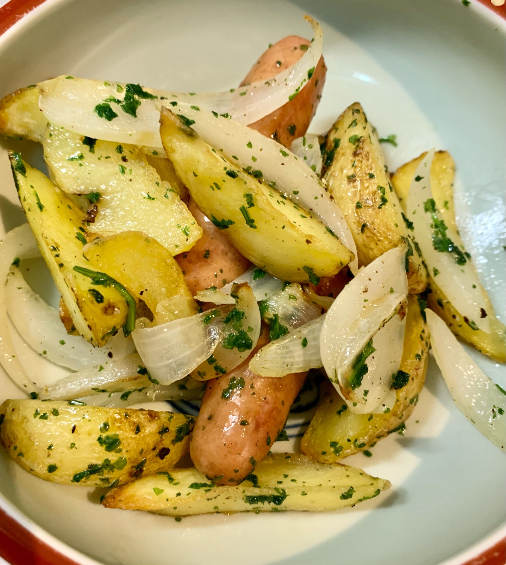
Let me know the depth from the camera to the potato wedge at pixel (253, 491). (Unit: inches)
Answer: Around 5.9 in
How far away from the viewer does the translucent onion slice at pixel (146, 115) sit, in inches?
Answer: Around 5.9 in
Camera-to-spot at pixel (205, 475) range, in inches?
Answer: Around 5.8 in
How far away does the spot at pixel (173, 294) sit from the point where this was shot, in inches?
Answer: Around 5.7 in
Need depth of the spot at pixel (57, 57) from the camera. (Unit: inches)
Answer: Around 6.8 in
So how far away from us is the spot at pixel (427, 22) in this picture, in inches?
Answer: Around 7.2 in
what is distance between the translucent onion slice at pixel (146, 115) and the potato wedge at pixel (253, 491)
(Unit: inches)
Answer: Around 4.0 in
